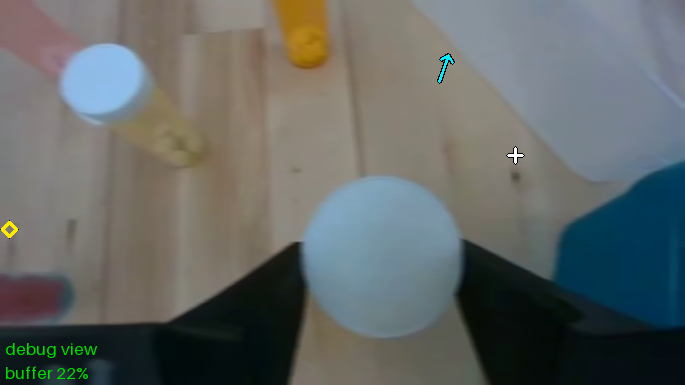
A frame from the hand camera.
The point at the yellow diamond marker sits 0.162 m from the camera.
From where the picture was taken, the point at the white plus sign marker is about 0.173 m away.
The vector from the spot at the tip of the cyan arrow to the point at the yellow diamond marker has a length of 0.235 m.
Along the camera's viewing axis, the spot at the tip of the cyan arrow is 0.187 m out.
